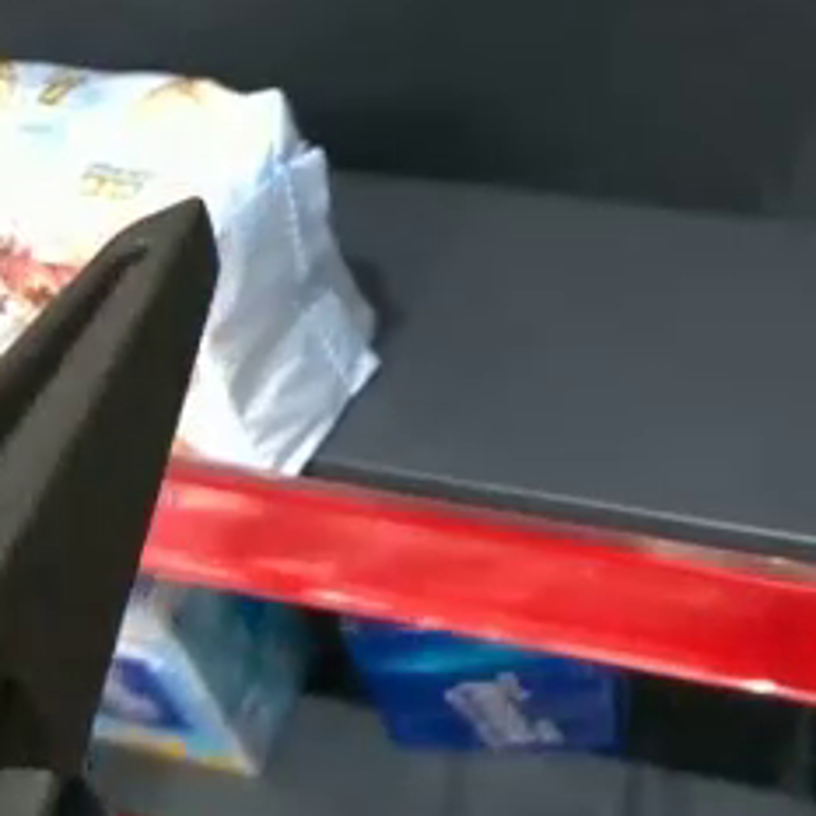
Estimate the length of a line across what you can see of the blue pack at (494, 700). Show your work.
Physical size ≈ 14.6 cm
Endpoints: (363, 679), (622, 722)
Size in the image = sqrt((622 - 363)^2 + (722 - 679)^2) = 263 px
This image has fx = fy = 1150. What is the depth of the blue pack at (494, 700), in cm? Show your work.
Depth = focal length * physical size / size in the image = 1150 * 14.6 / 263 = 63.8 cm
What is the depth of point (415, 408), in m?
0.366
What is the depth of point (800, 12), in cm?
50.9
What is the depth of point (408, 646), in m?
0.593
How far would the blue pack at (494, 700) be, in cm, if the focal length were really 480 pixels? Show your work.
Depth = focal length * physical size / size in the image = 480 * 14.6 / 263 = 26.6 cm
